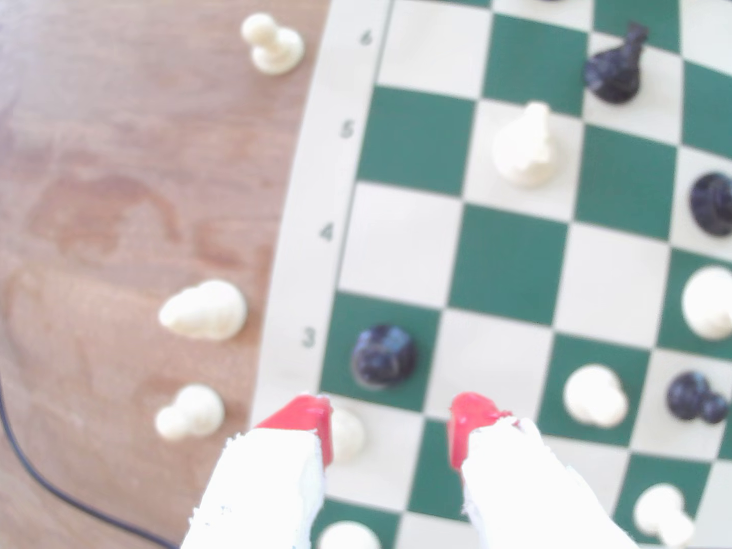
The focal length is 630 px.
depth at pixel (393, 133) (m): 0.215
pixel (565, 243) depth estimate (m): 0.206
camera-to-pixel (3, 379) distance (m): 0.239
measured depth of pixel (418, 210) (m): 0.213
